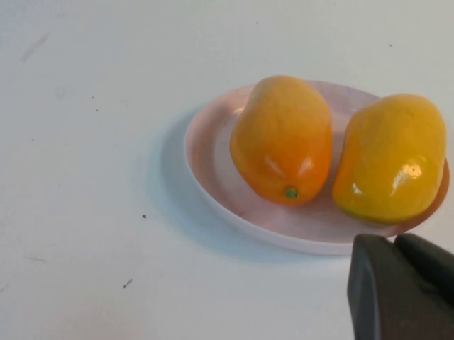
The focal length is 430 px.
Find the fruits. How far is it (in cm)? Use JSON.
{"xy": [284, 138], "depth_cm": 25.6}
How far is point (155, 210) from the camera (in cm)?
28.9
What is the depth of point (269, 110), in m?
0.273
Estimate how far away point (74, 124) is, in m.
0.358
